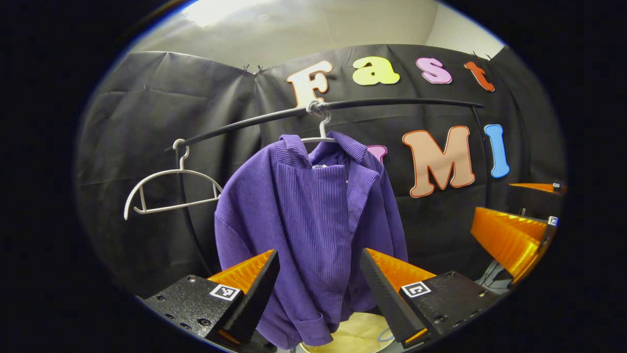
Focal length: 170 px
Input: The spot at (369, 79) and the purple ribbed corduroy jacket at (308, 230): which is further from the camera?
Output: the spot at (369, 79)
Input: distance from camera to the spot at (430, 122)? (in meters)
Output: around 0.500 meters
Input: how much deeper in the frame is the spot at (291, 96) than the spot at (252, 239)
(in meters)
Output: around 0.619 meters
